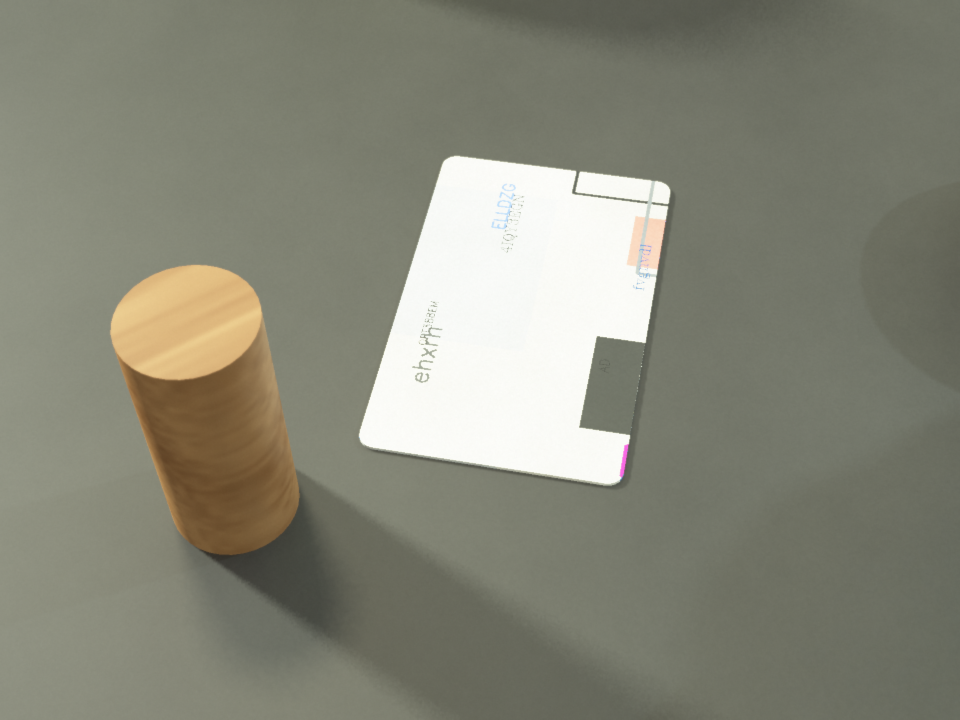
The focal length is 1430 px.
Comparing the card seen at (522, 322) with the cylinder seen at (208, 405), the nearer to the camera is the cylinder.
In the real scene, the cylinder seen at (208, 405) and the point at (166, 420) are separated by nine millimetres, point to point.
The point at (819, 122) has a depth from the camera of three hundred forty-seven millimetres.
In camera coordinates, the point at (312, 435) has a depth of two hundred ninety-two millimetres.
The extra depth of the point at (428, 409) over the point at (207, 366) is sixty-one millimetres.
